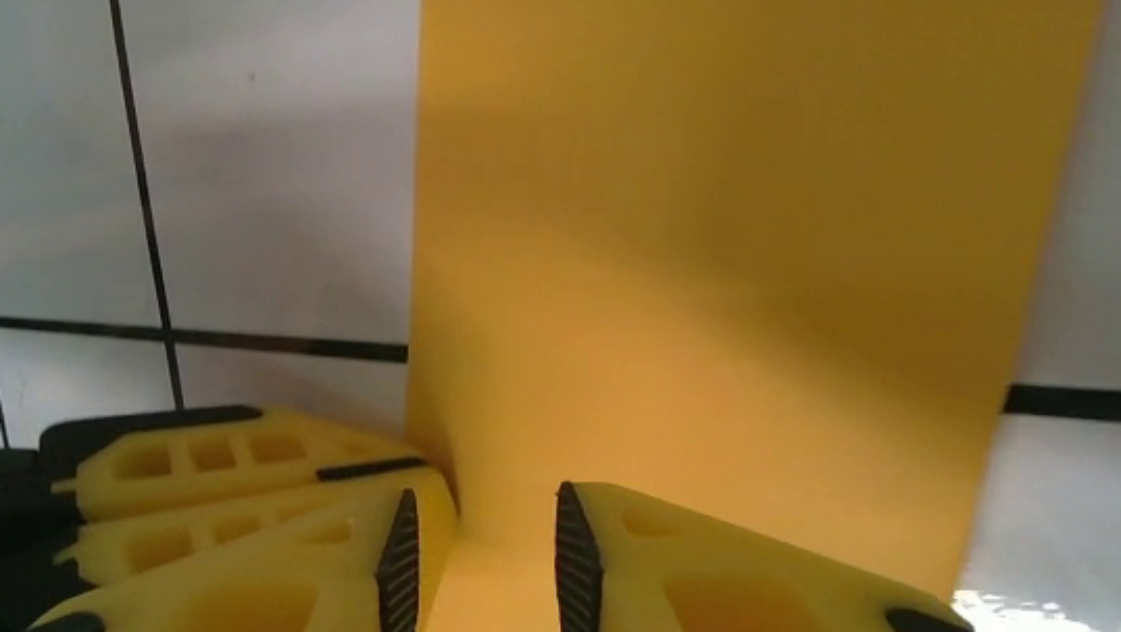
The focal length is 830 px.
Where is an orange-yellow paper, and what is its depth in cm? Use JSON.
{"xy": [736, 188], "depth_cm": 11.8}
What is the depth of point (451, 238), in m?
0.148
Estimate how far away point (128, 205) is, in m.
0.205
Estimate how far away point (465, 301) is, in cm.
14.9
